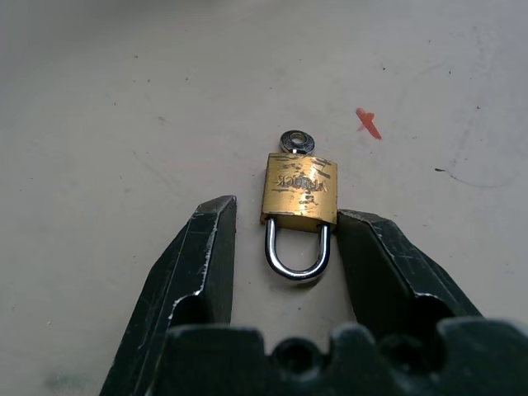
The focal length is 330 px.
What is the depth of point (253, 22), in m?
0.151
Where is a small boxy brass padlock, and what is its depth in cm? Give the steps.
Location: (299, 201)
Edge pixels: (262, 201), (336, 210)
Size in pixels = √((336 − 262)² + (210 − 201)²) = 75 px
Physical size ≈ 2.3 cm
Depth = focal length × physical size / size in pixels = 330 × 2.3 / 75 = 10.1 cm
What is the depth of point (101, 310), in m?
0.089
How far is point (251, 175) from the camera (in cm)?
11.5
